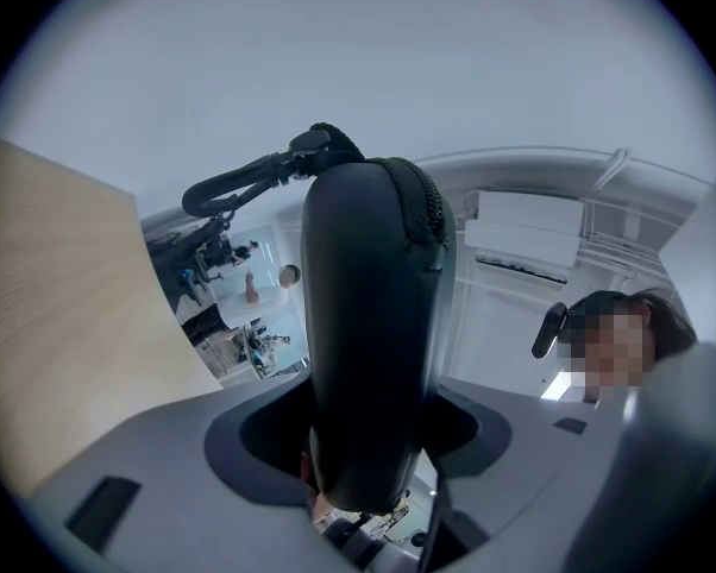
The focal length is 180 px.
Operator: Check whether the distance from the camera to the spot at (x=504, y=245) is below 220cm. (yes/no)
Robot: Yes.
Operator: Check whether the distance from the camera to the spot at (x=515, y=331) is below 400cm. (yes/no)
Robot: Yes.
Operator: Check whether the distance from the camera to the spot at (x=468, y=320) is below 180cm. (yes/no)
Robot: No.
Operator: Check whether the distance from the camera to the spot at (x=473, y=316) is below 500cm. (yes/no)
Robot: Yes.
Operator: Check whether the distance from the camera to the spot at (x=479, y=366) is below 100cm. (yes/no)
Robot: No.
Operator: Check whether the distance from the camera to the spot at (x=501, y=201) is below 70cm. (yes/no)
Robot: No.
